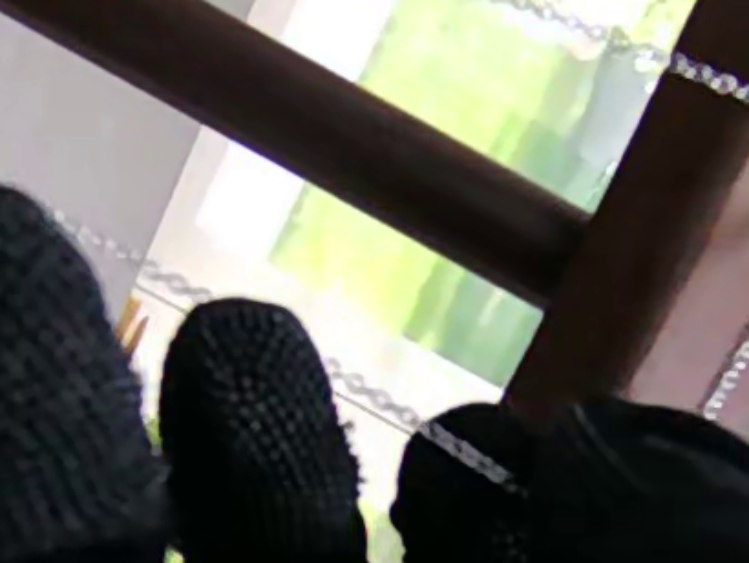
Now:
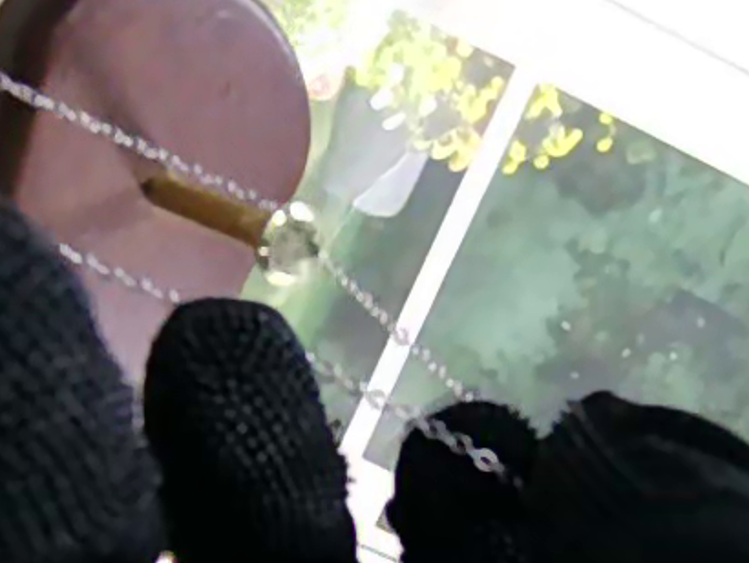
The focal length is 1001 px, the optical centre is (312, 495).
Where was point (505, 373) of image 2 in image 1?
hidden
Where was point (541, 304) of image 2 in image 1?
out of view
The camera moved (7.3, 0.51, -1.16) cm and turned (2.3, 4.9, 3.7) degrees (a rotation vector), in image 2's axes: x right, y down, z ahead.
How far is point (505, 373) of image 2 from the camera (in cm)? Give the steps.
Same point in image 1: hidden, so can't triangulate
Depth: about 55.9 cm
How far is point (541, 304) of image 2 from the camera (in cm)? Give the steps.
Same point in image 1: out of view, so can't triangulate
Depth: about 55.2 cm
